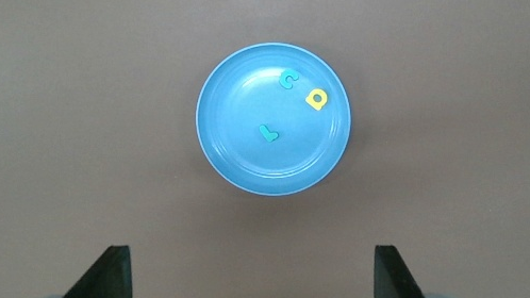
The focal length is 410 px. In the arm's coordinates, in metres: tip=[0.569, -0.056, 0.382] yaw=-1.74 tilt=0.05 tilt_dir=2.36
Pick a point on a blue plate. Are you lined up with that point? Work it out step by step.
Blue plate: pixel (272, 109)
Going straight down, the gripper lands at: (280, 109)
Offset right in the picture ≈ -0.010 m
Offset up in the picture ≈ 0.000 m
Picture right, in the arm's axes = (cos(yaw), sin(yaw)) = (cos(-1.74), sin(-1.74)) = (-0.168, -0.986)
Picture up, in the arm's axes = (-sin(yaw), cos(yaw)) = (0.986, -0.168)
Move = offset right × picture right + offset up × picture up = -0.010 × (-0.168, -0.986) + 0.000 × (0.986, -0.168) = (0.002, 0.010) m
Goal = tip + move = (0.569, -0.056) + (0.002, 0.010) = (0.571, -0.046) m
Distance to move = √(0.002² + 0.010²) = 0.010 m
Lined up (within 0.02 m)? 0.010 < 0.02, so yes
